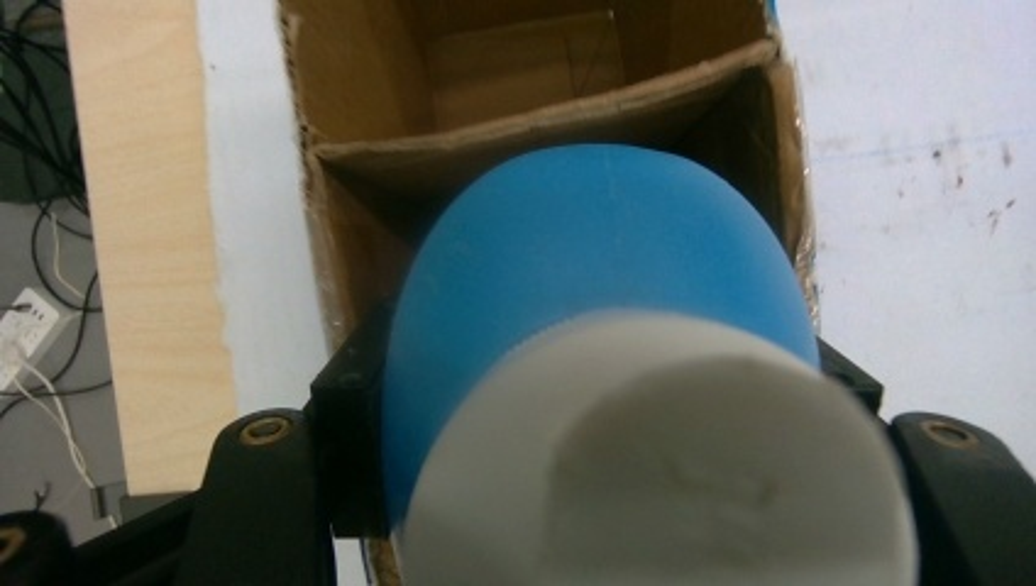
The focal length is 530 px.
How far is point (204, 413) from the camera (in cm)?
30.8
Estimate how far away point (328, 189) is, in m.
0.111
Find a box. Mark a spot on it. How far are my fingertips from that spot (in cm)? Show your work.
Where the fingertips would meet: at (563, 329), depth ≈ 11.4 cm
Box: at (443, 84), depth ≈ 26.7 cm
Forward = object depth - fingertip depth = 26.7 - 11.4 = 15.3 cm
Right of the fingertips ≈ -4.7 cm
Down from the fingertips ≈ -11.3 cm
Distance = √(forward² + right² + down²) = √(15.3² + (-4.7)² + (-11.3)²) = 19.6 cm
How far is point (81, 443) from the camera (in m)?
1.025
